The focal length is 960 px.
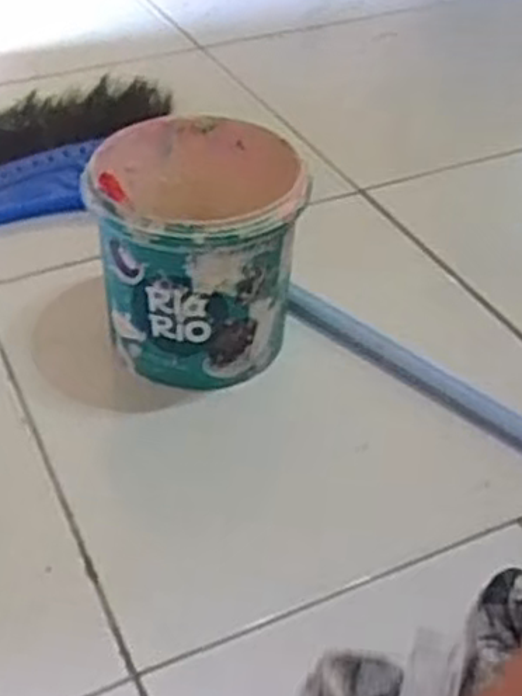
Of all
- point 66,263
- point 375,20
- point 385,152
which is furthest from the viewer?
point 385,152

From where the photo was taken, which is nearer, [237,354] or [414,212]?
[237,354]

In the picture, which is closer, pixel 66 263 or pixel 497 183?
pixel 66 263

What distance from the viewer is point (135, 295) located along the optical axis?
0.68 meters

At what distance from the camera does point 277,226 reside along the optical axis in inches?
25.64

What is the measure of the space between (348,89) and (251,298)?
2.325 ft

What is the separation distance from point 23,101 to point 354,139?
0.53 meters

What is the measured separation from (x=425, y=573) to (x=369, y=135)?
33.59 inches

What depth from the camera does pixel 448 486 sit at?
2.227ft

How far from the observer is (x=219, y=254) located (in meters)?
0.64

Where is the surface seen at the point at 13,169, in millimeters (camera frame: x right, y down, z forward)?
(-241, -173, 905)

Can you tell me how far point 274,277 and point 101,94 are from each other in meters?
0.44

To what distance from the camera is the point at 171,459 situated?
676 millimetres

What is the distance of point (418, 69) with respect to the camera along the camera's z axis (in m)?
1.31

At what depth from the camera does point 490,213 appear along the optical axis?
0.95 metres

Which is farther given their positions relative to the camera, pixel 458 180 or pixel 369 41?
pixel 369 41

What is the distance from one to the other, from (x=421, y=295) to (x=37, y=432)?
394 millimetres

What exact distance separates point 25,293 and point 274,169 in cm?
23.6

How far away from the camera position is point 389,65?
4.211ft

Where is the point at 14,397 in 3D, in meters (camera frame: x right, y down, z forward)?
(-0.182, 0.036, 0.704)

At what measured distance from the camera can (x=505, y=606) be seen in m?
0.56

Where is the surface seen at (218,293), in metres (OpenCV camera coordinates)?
(-0.030, -0.038, 0.660)

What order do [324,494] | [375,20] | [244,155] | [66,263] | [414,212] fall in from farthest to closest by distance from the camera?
[375,20] > [414,212] > [66,263] > [244,155] > [324,494]
